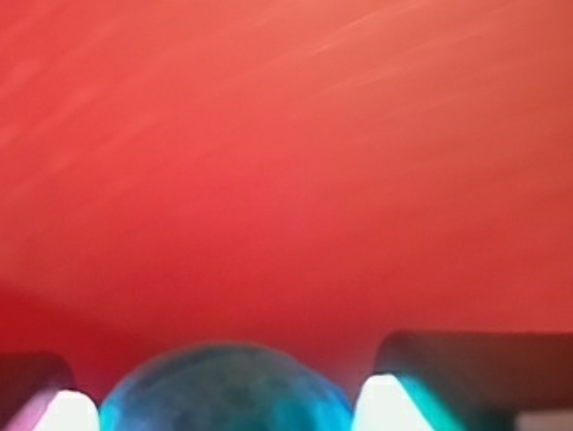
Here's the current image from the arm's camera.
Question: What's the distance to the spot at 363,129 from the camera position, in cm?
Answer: 11.0 cm

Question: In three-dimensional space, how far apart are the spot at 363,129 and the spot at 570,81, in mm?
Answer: 39 mm

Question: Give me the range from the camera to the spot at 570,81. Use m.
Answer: 0.112 m

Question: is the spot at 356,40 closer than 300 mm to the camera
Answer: Yes

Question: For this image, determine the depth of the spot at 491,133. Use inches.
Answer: 4.4 in

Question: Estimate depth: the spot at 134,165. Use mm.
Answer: 106 mm

